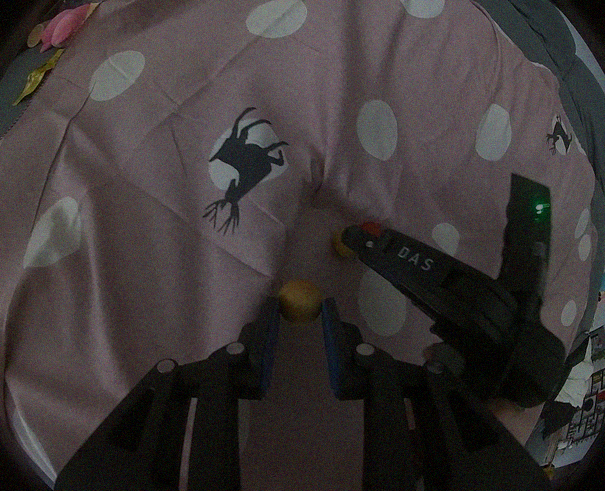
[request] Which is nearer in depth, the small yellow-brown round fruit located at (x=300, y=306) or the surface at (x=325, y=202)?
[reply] The small yellow-brown round fruit located at (x=300, y=306)
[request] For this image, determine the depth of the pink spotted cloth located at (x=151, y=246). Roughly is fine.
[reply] About 130 mm
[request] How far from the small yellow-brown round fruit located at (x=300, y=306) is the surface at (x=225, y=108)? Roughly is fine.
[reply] About 176 mm
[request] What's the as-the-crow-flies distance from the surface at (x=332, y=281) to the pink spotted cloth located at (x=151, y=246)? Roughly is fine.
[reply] About 143 mm
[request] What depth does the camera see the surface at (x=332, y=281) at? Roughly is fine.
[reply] About 192 mm
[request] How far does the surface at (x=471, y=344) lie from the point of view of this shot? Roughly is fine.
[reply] About 70 mm
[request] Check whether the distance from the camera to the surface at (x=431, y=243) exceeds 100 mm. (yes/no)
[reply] Yes
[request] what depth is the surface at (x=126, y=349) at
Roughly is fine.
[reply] About 93 mm
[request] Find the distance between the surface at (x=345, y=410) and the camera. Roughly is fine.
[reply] About 144 mm
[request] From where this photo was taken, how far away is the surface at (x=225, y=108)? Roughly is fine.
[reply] About 171 mm
